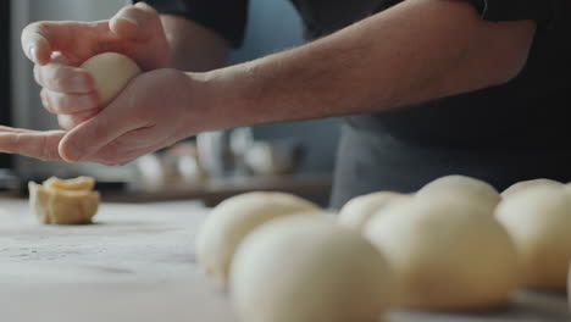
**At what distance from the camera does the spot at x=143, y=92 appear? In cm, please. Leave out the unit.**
77.3

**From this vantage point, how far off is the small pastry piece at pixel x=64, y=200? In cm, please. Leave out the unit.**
82.6

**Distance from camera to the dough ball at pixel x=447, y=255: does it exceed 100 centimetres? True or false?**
false

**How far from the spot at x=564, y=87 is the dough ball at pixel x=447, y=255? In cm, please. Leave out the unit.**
44.3

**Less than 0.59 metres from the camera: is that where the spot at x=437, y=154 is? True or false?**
false

